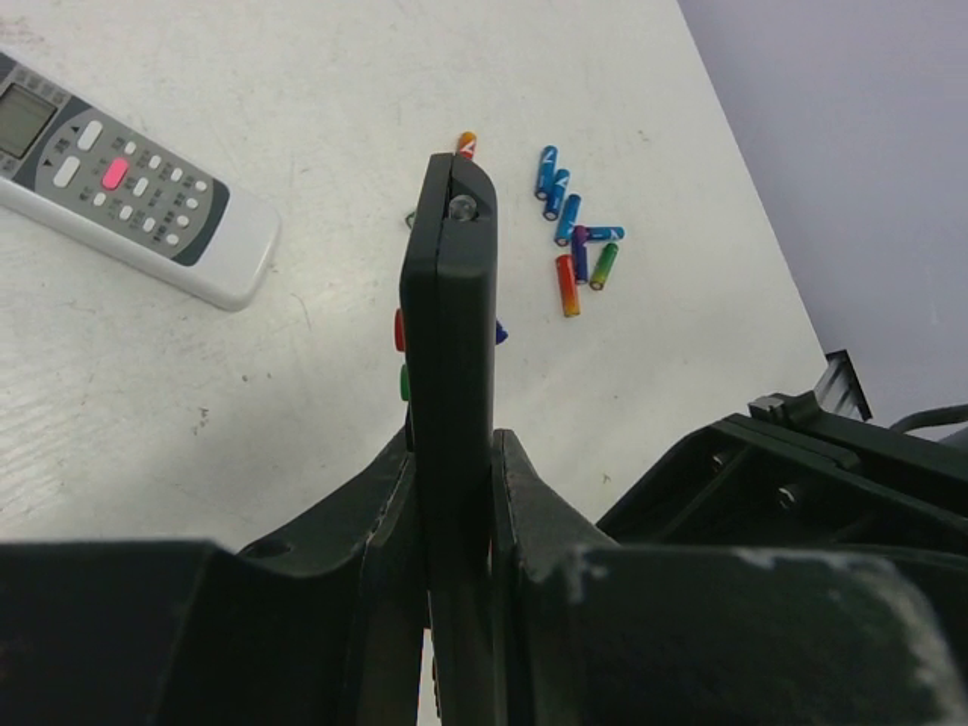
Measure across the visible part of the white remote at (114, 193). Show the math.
Real size ≈ 5.0 cm
Opposite edges: (86, 242), (146, 138)
Size in the image = sqrt((146 - 86)^2 + (242 - 138)^2) = 120 px
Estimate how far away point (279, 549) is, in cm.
7.4
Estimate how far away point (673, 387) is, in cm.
47.8
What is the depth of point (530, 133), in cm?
42.9
